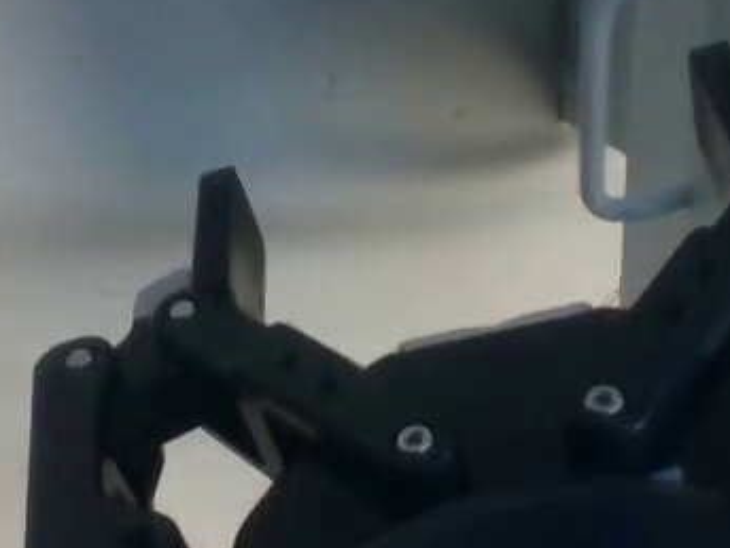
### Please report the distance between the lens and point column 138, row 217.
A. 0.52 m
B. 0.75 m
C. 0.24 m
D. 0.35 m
A. 0.52 m

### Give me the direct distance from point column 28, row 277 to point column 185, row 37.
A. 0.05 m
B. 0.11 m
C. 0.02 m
B. 0.11 m

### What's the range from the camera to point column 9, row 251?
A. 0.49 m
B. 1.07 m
A. 0.49 m

